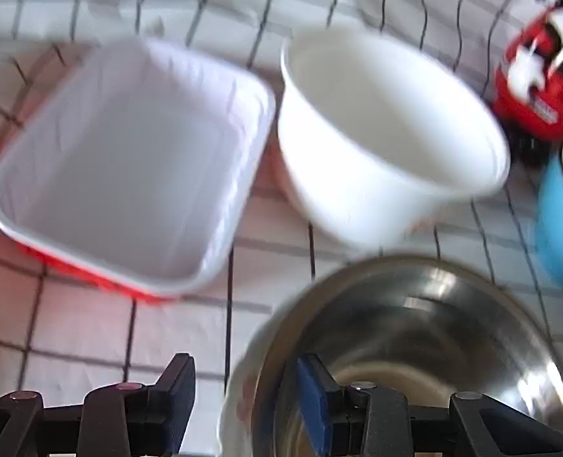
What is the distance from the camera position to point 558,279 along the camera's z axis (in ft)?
1.135

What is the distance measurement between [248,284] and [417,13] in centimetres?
28.7

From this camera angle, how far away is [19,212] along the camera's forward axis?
21.4 cm

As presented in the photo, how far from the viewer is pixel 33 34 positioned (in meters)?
0.304

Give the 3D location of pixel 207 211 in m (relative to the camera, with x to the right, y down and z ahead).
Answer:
(-0.042, -0.010, 0.274)

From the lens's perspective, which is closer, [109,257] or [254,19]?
[109,257]

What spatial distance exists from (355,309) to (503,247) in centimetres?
21.5

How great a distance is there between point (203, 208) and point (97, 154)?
0.072m

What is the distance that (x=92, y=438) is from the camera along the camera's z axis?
74 mm

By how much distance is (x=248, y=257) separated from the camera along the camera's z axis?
26.7 cm

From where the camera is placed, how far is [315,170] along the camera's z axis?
0.832 feet

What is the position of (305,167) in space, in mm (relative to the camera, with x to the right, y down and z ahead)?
(13, -33, 260)

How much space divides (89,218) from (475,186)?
21.3 centimetres

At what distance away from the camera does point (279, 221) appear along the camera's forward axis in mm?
290

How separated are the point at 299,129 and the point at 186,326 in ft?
0.380

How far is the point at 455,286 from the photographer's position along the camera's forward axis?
202mm

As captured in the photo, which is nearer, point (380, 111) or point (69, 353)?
point (69, 353)

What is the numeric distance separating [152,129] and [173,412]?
0.760ft

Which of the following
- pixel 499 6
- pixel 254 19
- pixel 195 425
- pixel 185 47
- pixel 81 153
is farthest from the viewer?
pixel 499 6

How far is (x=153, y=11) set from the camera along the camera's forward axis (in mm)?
324

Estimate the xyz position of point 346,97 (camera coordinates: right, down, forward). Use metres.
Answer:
(0.047, -0.093, 0.331)

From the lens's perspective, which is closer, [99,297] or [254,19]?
[99,297]

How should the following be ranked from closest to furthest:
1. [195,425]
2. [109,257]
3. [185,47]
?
[195,425], [109,257], [185,47]
